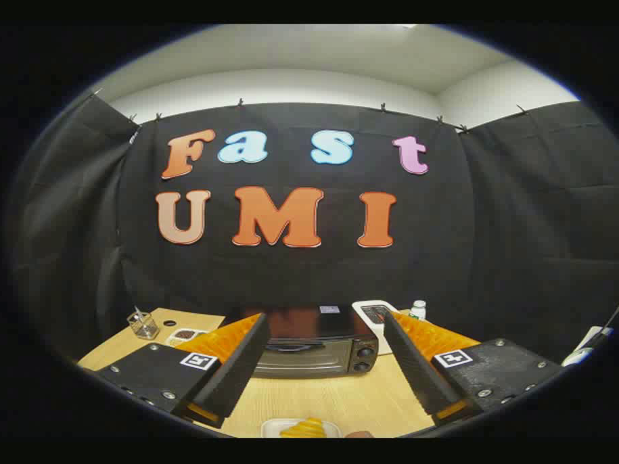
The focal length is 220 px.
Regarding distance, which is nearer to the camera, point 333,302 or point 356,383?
point 356,383

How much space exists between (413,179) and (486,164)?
0.451m

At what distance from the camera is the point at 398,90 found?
1269mm

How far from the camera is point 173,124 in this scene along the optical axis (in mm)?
871

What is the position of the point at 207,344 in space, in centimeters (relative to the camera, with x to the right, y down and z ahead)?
(-5.6, 6.7, 9.4)

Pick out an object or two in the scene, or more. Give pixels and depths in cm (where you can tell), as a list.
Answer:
- food [302,429]
- toaster oven [311,350]: 38.6 cm
- white plate [273,429]
- tabletop [321,400]: 34.7 cm
- clear glass [143,325]

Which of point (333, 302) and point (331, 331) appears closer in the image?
point (331, 331)

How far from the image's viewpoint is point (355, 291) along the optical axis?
91.0 cm

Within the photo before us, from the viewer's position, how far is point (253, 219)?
2.939 ft

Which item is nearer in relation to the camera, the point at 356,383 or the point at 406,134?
the point at 356,383

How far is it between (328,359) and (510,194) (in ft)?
3.564

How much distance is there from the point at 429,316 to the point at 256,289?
33.38 inches

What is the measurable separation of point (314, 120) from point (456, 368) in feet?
3.499

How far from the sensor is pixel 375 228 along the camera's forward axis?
90.9 cm

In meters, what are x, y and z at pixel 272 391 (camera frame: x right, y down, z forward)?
(-0.097, 0.424, 0.381)

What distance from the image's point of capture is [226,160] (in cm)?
88.6

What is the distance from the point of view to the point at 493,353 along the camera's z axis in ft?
0.180

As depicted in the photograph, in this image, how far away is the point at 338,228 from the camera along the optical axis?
2.972 ft
